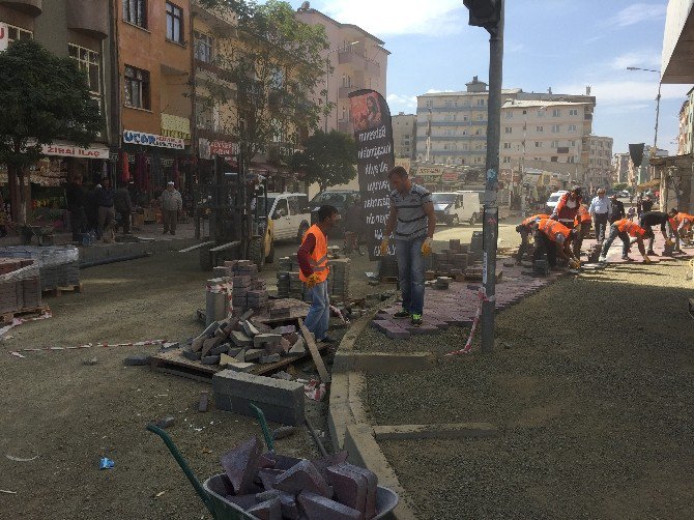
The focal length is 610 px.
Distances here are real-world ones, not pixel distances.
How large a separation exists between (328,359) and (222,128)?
88.8 ft

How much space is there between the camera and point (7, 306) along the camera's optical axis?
8273mm

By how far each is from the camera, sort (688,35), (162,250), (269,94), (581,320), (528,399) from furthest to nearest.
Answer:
(269,94)
(162,250)
(688,35)
(581,320)
(528,399)

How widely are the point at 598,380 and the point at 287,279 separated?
5.11m

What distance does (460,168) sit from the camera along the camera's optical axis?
4956 cm

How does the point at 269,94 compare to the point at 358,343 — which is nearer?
the point at 358,343

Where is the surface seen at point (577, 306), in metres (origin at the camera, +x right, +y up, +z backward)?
(3.37, -0.67, -8.88)

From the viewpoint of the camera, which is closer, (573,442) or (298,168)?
(573,442)

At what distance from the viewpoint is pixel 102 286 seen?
37.6 feet

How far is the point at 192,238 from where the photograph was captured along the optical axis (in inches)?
776

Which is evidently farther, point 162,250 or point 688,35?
point 162,250

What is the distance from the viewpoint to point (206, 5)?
1078 inches

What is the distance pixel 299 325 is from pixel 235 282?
120cm

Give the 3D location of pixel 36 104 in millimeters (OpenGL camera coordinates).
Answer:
(-6896, 3465, -13500)

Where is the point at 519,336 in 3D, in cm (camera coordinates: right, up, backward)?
(196, -87, -691)

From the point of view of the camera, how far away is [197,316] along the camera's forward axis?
853 centimetres

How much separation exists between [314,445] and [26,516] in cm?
191

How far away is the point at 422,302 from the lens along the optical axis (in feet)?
23.6

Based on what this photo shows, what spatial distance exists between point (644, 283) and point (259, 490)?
10408 millimetres

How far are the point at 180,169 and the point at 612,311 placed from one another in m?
23.1

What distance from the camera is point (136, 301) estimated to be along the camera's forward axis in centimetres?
979

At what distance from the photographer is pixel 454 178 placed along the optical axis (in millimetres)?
47938

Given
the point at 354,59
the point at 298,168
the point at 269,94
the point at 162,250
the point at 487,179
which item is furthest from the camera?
the point at 354,59
